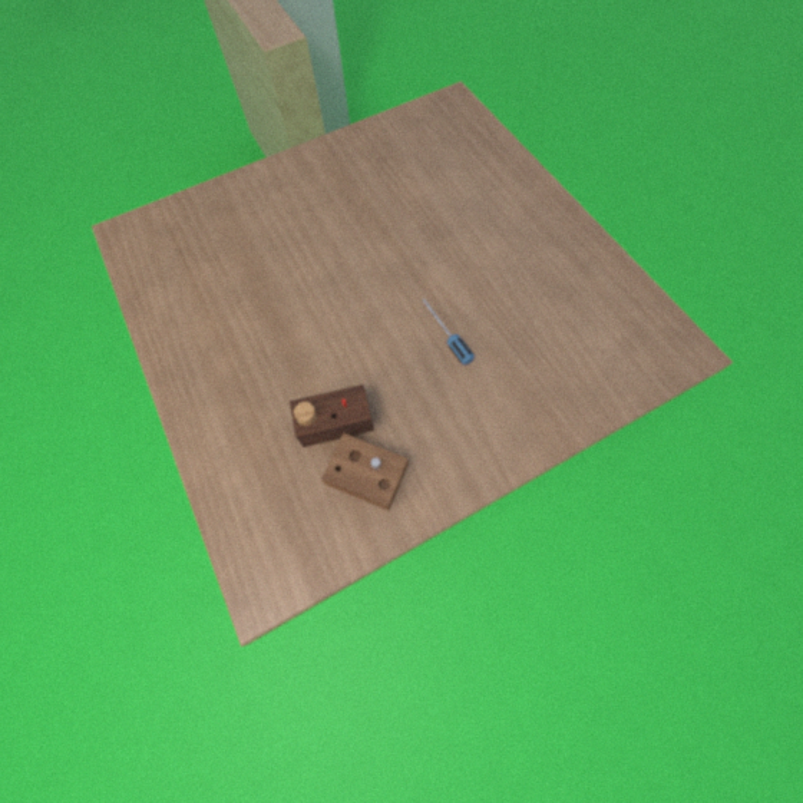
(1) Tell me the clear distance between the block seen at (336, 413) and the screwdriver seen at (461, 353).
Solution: About 0.140 metres.
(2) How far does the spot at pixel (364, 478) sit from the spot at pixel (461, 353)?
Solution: About 0.222 metres.
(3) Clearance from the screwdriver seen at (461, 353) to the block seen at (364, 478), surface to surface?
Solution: About 0.164 metres.
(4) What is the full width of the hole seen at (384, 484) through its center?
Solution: About 0.015 metres.
